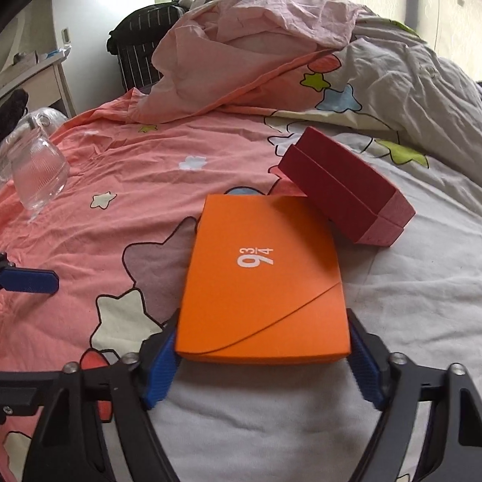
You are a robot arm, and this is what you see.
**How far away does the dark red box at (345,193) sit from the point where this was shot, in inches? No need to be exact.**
4 inches

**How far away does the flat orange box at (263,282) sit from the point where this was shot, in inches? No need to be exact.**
4 inches

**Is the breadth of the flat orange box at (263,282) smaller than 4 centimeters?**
No

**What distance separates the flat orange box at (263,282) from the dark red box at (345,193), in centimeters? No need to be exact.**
6 centimeters

